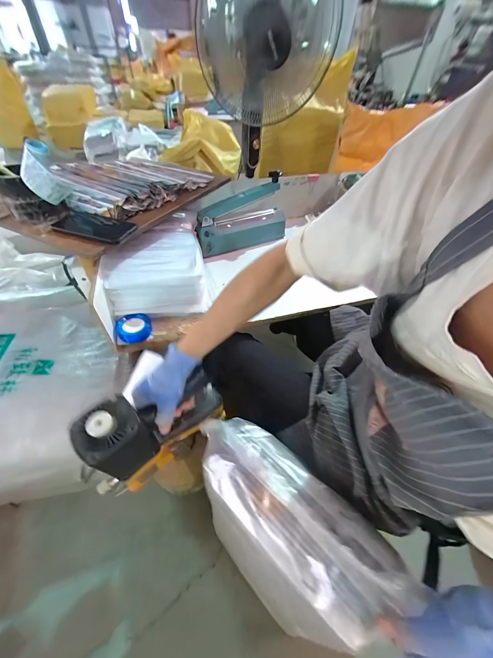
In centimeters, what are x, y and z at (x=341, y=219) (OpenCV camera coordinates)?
(9.7, -11.2, 25.2)

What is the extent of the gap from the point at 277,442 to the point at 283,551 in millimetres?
140

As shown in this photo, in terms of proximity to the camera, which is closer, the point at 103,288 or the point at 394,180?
the point at 394,180

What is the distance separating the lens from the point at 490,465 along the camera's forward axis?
0.163 m

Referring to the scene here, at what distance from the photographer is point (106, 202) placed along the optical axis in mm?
564

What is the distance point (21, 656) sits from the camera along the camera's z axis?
51.9 centimetres

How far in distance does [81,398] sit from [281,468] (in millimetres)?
497

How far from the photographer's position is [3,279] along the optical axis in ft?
3.365

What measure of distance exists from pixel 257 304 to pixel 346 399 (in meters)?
0.224

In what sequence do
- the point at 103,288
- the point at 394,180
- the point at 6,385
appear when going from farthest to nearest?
1. the point at 6,385
2. the point at 103,288
3. the point at 394,180

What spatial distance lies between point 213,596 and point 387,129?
4.974 ft

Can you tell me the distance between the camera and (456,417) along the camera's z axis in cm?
18.1

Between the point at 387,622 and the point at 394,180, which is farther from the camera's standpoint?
the point at 387,622

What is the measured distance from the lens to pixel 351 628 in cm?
28.1

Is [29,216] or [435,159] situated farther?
[29,216]

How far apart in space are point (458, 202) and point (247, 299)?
233 mm

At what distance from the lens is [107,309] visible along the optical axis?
0.514m

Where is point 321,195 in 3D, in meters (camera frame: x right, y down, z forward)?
(0.274, -0.488, 0.899)

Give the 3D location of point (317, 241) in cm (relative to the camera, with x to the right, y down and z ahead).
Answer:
(8.1, -10.0, 28.2)

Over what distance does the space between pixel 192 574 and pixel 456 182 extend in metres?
0.888

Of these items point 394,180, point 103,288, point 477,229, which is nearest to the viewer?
point 477,229

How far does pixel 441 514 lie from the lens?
20.1 cm

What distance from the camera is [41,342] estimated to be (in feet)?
2.320
